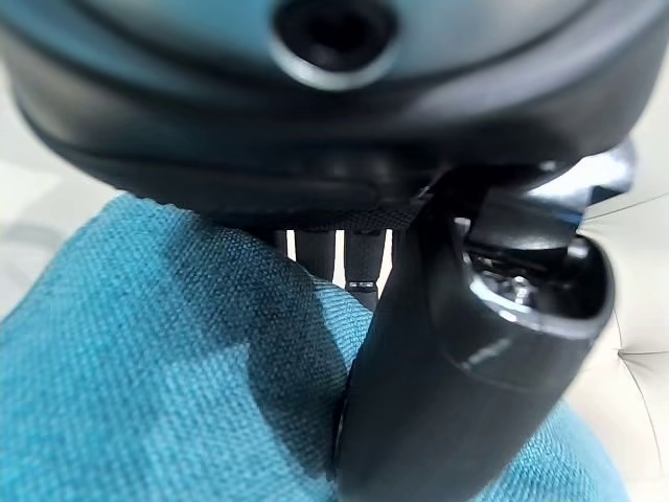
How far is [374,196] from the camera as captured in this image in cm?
7.0

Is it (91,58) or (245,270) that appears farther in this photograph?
(245,270)

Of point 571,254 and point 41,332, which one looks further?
point 41,332

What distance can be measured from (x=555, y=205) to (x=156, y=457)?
0.094 m

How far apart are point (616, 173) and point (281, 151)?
68 mm

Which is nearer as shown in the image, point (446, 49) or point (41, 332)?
point (446, 49)

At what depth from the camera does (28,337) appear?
8.5 cm

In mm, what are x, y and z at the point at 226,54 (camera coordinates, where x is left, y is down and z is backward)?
(19, -33, -50)

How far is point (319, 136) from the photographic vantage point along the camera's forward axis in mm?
57

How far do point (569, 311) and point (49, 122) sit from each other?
0.366 feet

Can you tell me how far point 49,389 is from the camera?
74 mm

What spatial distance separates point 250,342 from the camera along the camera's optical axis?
71 millimetres

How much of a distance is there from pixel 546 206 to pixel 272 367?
0.214 feet

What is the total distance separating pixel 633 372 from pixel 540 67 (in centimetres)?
78.3

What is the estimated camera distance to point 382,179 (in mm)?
64

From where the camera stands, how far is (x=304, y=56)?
2.01 inches

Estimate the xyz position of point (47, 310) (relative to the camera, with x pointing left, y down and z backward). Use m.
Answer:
(0.083, 0.013, -0.086)

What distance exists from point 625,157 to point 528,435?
6.5 cm

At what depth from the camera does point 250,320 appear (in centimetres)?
7.2

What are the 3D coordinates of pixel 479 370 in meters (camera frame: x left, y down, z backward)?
(-0.025, 0.020, -0.060)

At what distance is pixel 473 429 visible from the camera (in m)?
0.070
